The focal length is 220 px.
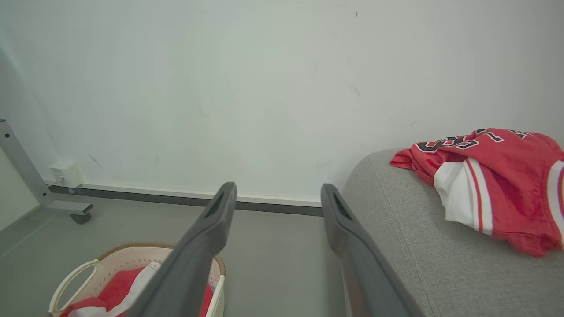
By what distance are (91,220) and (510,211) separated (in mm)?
1104

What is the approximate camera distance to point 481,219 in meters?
0.22

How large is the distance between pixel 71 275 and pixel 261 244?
445mm

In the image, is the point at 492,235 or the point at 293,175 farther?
the point at 293,175

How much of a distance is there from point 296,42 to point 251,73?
13.4 centimetres

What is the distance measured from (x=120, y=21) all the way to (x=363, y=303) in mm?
766

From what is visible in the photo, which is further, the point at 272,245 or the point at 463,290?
the point at 272,245

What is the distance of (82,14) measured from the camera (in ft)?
1.72

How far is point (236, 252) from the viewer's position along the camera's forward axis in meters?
0.65

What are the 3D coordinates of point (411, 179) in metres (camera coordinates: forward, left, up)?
(0.354, -0.218, -0.009)

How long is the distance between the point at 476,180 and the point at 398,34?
38.4cm

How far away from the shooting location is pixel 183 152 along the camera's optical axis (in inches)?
28.00

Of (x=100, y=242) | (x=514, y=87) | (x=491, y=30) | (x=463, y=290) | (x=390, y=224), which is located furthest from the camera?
(x=100, y=242)

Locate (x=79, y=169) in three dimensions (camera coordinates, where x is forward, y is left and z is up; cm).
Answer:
(82.3, 79.4, 1.9)

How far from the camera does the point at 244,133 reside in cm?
64.4

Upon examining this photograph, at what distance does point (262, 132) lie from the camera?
634 millimetres

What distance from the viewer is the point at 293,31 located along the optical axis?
0.49m

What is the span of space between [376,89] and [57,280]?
1.01 metres

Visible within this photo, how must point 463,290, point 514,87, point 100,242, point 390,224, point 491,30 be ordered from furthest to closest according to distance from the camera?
point 100,242 > point 514,87 > point 491,30 > point 390,224 > point 463,290

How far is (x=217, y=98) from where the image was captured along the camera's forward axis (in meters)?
0.60

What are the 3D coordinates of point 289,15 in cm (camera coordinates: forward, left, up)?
(47.5, -1.9, 35.9)

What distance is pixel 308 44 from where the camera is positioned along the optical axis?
500 mm
